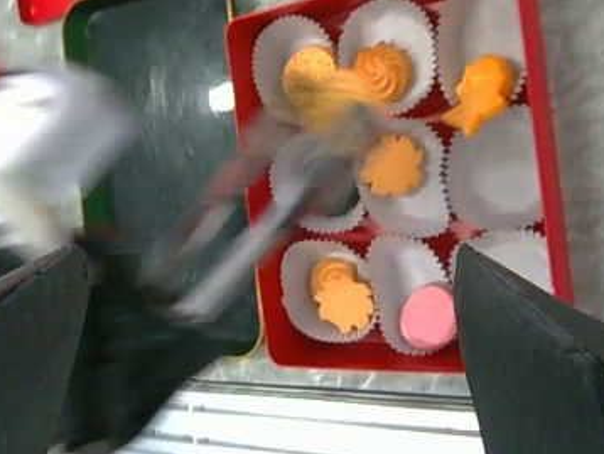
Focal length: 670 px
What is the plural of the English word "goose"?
The plural of "goose" is "geese".

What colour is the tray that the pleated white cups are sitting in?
Red

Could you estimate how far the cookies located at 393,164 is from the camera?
45.5 cm.

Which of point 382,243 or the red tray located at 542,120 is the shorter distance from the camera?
The red tray located at 542,120.

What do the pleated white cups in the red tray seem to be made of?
They seem to be made of thin paper.

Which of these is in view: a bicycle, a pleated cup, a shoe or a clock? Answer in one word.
Cup

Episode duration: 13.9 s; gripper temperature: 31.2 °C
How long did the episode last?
The episode lasted 13.9 s.

